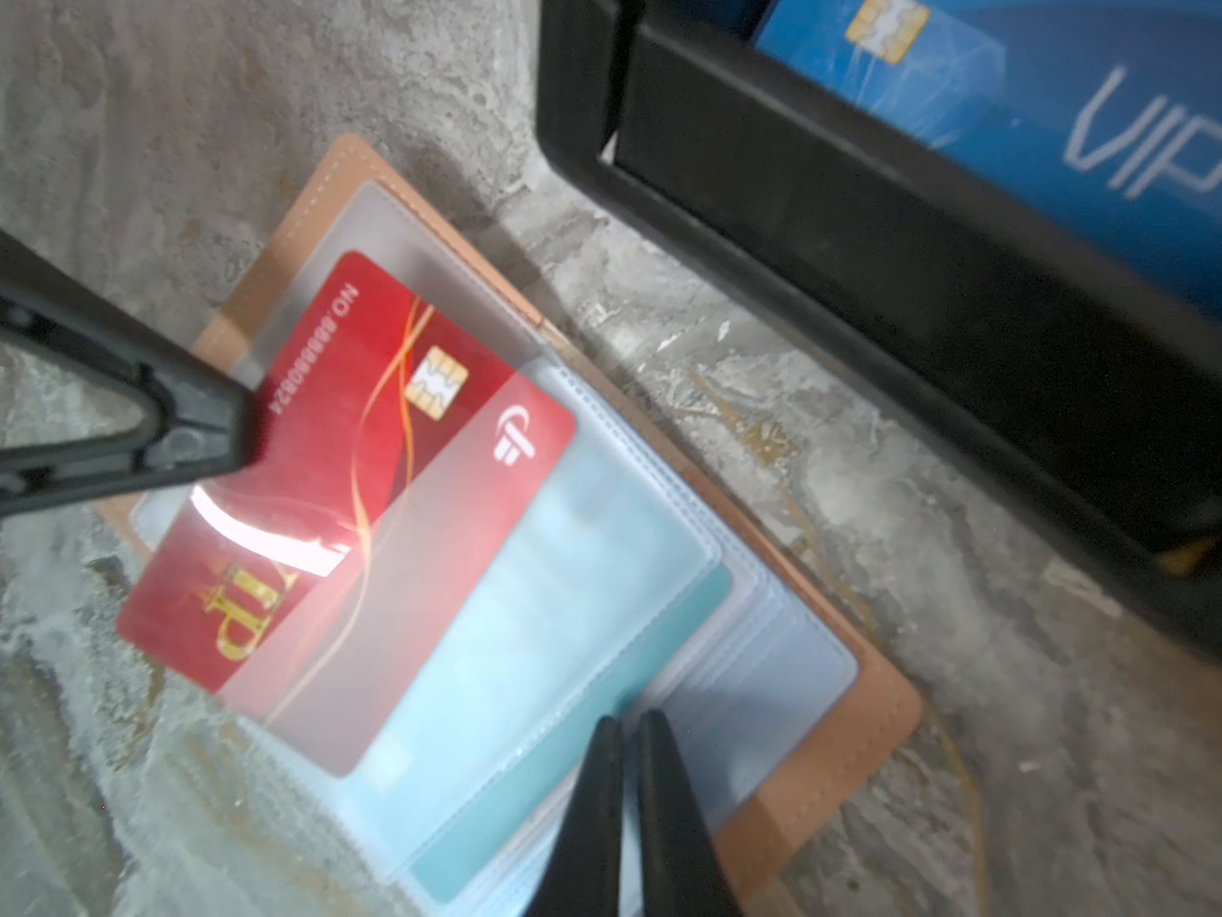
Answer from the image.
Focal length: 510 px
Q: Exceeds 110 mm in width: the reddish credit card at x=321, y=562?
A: No.
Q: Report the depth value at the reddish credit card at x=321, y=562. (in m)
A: ~0.101 m.
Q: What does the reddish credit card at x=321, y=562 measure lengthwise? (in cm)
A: ~8.6 cm.
